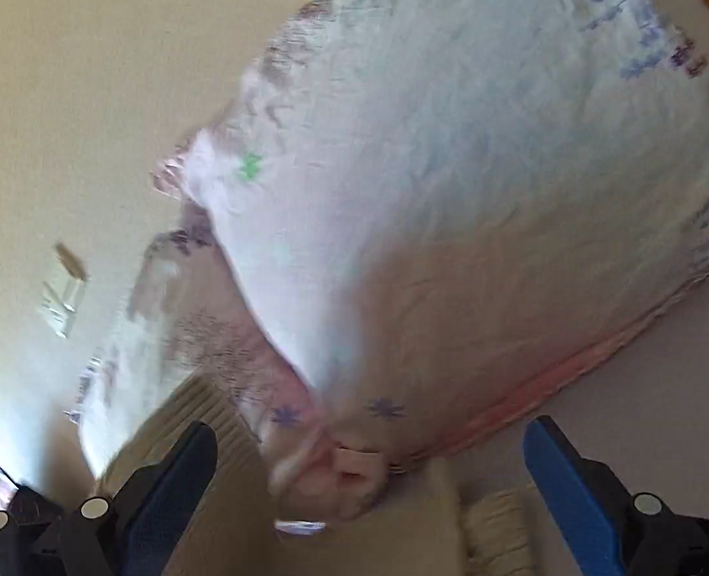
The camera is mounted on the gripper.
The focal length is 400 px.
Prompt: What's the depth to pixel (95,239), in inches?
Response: Depth: 19.2 inches.

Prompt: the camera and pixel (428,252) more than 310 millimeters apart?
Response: Nope.

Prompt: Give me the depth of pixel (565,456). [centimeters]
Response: 8.2 centimeters or so.

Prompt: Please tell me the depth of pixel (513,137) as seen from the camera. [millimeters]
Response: About 182 millimeters from the camera.

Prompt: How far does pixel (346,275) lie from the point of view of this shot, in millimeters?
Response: Its depth is about 245 millimeters.

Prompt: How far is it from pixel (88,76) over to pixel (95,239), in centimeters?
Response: About 23.5 centimeters apart.

